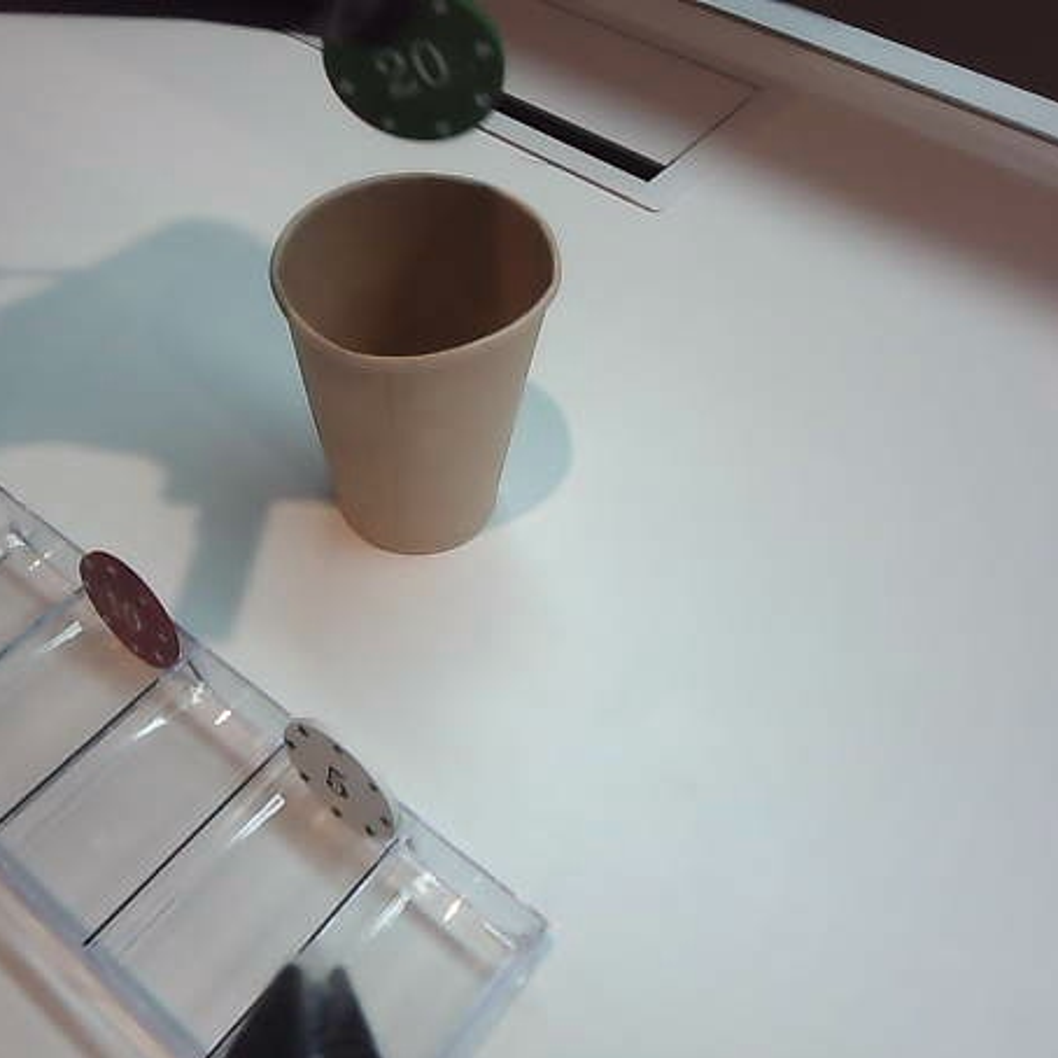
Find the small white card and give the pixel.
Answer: I don't see any small white card in this image.
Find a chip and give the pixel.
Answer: (415, 61)
